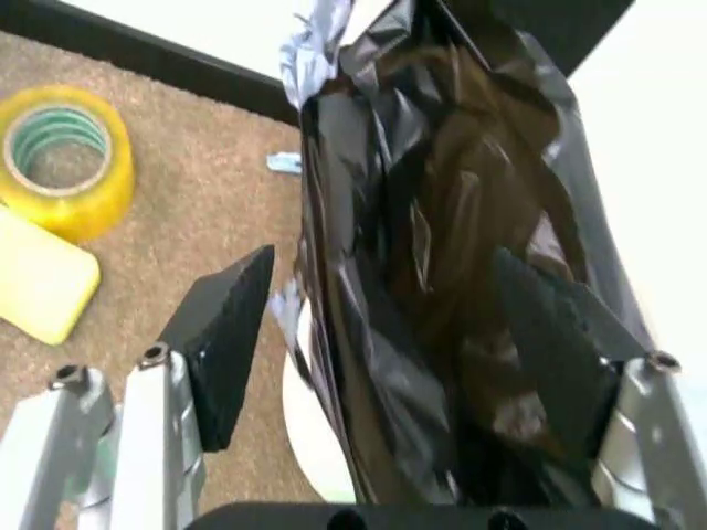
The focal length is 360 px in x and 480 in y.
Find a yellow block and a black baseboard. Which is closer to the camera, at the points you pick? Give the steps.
Yellow block: at (50, 278), depth ≈ 33.3 cm
Black baseboard: at (52, 22), depth ≈ 41.1 cm
Depths: 33.3 < 41.1
Closer to the camera: yellow block
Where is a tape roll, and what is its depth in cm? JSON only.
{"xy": [42, 116], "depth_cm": 36.9}
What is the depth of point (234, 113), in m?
0.500
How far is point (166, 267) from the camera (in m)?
0.403
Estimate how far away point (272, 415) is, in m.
0.394
